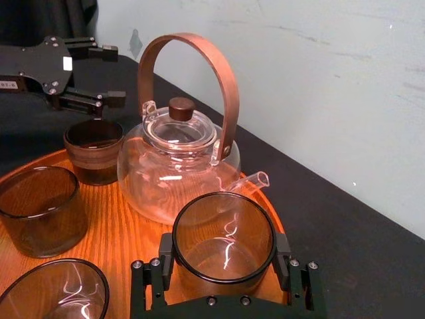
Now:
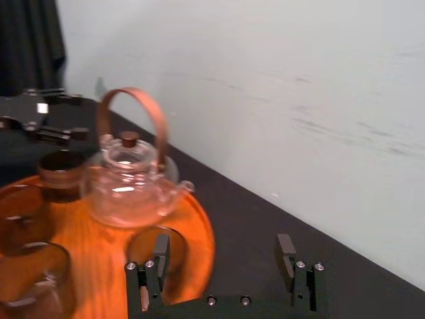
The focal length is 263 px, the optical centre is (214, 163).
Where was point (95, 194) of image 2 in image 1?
[136, 181]
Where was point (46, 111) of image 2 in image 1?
[71, 67]
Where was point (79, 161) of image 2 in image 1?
[114, 134]
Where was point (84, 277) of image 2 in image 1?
[124, 294]
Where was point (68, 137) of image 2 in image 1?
[101, 103]
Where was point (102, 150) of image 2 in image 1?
[144, 122]
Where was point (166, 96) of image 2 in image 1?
hidden
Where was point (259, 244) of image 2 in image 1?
[344, 256]
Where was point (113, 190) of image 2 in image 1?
[159, 178]
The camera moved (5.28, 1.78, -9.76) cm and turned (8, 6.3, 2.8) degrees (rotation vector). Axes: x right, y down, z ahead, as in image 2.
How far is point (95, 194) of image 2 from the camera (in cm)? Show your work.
Match in image 1: (136, 181)
Lens distortion: small
With the camera's turn undone = (136, 181) rotated by (-8, -6.3, -2.8) degrees = (103, 225)
Disparity in y = 225 − 194 = 31 px
Pixels from centre = 225 − 163 = 62 px
Depth = (focal length × move down − pixels from centre × move ahead) / disparity = (263 × 1.78 − 62 × (-9.76)) / 31 = (468.14 − (-605.12)) / 31 = 1073.26 / 31 = 34.6 cm
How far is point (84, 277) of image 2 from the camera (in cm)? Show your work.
Match in image 1: (124, 294)
Lens distortion: small
With the camera's turn undone = (124, 294) rotated by (-8, -6.3, -2.8) degrees = (89, 357)
Disparity in y = 357 − 277 = 80 px
Pixels from centre = 357 − 163 = 194 px
Depth = (focal length × move down − pixels from centre × move ahead) / disparity = (263 × 1.78 − 194 × (-9.76)) / 80 = (468.14 − (-1893.44)) / 80 = 2361.58 / 80 = 29.5 cm
